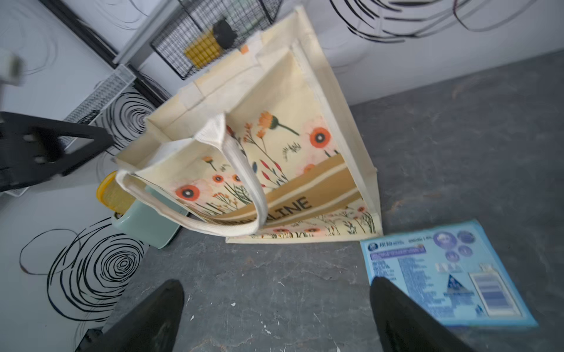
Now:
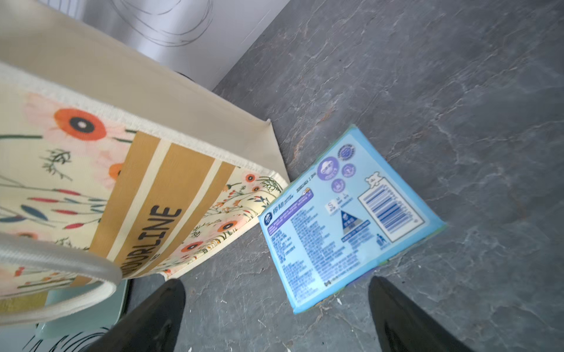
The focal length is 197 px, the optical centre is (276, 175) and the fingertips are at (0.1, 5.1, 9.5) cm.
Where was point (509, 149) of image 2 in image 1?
out of view
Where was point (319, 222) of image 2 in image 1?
[426, 273]
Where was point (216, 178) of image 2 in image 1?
[345, 199]
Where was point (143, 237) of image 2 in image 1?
[277, 211]
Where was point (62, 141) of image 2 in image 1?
[303, 141]
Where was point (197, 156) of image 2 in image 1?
[350, 181]
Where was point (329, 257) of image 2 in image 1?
[427, 300]
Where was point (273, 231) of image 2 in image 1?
[376, 258]
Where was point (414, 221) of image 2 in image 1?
[513, 311]
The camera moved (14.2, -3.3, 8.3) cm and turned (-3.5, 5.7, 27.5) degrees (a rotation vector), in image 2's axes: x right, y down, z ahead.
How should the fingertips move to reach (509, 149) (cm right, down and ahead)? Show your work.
In image 1: out of view, so can't triangulate
Estimated depth ≈ 15.0 cm
Right of the camera = (x - centre x) × depth / focal length = (509 - 276) × 15.0 / 197 = 17.7 cm
Down from the camera = (y - centre y) × depth / focal length = (149 - 175) × 15.0 / 197 = -2.0 cm
Offset = (right, down, depth) - fingertips = (17.7, -2.0, 15.0) - (0.1, 5.1, 9.5) = (17.6, -7.1, 5.5) cm
Is that point where the fingertips would close? no
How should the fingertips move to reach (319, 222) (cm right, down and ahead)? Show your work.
In image 1: (426, 273)
Lens distortion: small
Without the rotation = (426, 273) rotated by (3.5, -5.7, -27.5) degrees = (418, 184)
Disparity in x = 418 - 319 = 99 px
Pixels from centre = 418 - 276 = 142 px
Depth = (focal length × move right - pixels from centre × move ahead) / disparity = (197 × 14.2 - 142 × 8.3) / 99 = (2797.4 - 1178.6) / 99 = 1618.8 / 99 = 16.4 cm
Right of the camera ≈ 3.6 cm
Down from the camera ≈ 3.7 cm
Offset = (right, down, depth) - fingertips = (3.6, 3.7, 16.4) - (0.1, 5.1, 9.5) = (3.5, -1.4, 6.9) cm
Is that point where the fingertips would close? no
